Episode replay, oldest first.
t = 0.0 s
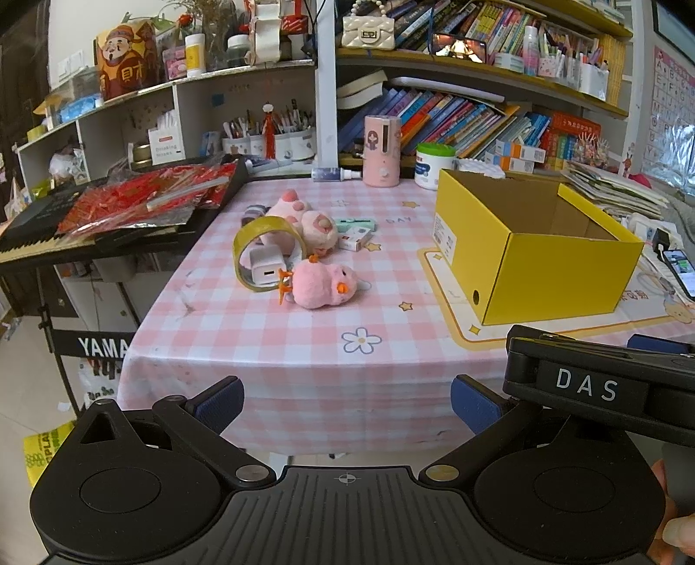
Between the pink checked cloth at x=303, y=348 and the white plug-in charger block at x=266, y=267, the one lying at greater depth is the white plug-in charger block.
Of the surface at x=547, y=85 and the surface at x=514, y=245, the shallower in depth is the surface at x=514, y=245.
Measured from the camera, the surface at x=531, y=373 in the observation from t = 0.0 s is 8.9 centimeters away.
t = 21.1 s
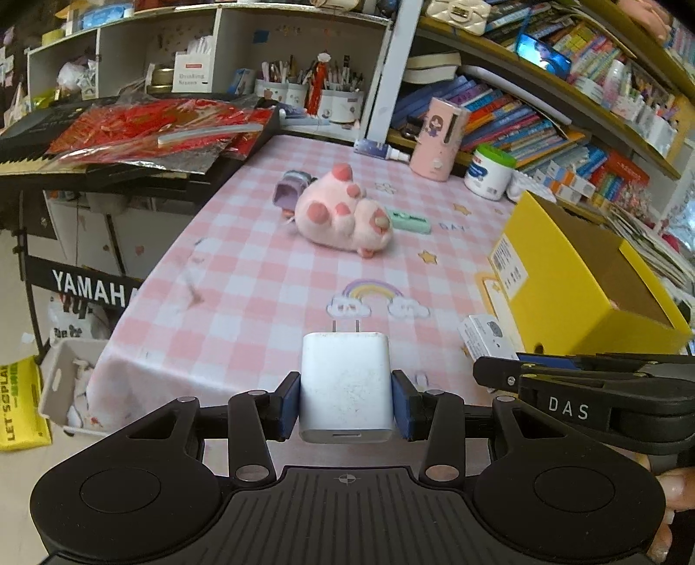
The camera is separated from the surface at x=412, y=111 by 67.4 centimeters.
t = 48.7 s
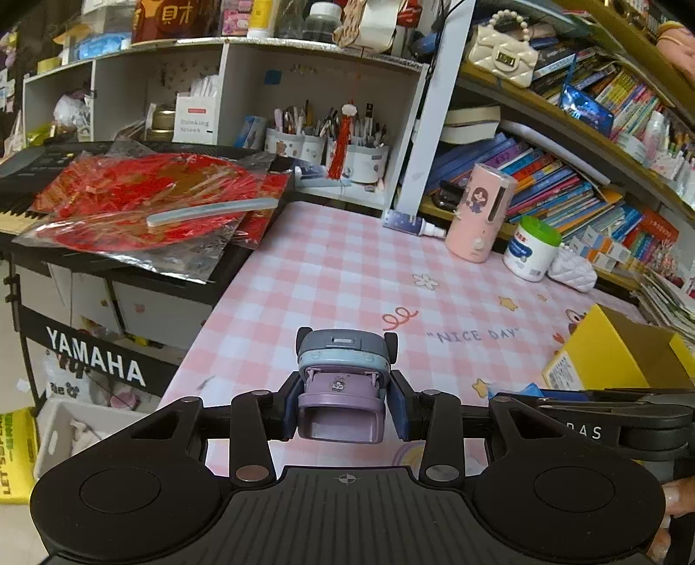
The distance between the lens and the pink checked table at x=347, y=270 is 45.0 centimeters.
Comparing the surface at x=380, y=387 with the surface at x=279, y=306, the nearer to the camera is the surface at x=380, y=387.
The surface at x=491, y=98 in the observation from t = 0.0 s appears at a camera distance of 71.7 centimeters.
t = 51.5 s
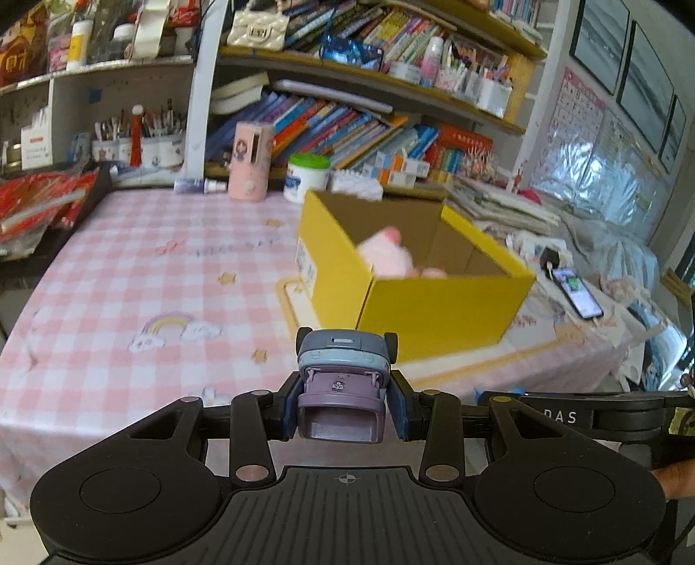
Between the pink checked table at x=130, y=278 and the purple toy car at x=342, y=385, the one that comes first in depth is the purple toy car.
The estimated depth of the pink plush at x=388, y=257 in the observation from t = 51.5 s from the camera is 32.1 centimeters.
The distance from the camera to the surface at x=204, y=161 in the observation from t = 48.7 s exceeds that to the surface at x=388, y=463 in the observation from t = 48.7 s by 25.8 centimeters.
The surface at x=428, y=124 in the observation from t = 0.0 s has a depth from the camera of 78.4 centimeters.
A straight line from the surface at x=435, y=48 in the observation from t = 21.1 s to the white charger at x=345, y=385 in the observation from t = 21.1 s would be 79.7 centimeters long.
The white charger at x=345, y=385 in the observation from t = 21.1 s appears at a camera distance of 13.8 centimeters.
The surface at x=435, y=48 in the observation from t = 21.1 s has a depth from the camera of 57.9 centimeters.
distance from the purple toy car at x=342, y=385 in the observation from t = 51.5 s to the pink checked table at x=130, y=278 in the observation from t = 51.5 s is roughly 39.4 centimeters
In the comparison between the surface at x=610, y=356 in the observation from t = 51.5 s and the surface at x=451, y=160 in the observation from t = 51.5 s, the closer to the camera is the surface at x=610, y=356 in the observation from t = 51.5 s.
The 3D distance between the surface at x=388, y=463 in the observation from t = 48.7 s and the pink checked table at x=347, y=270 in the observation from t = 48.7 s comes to 27.4 centimeters.
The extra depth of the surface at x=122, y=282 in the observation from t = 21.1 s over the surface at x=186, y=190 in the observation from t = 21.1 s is 31.3 centimeters.
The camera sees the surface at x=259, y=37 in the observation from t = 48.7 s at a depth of 47.2 centimeters.
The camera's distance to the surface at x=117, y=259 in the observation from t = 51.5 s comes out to 39.6 centimeters.
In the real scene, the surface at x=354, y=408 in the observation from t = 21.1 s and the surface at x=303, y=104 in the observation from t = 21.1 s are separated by 88.4 centimeters, point to point.
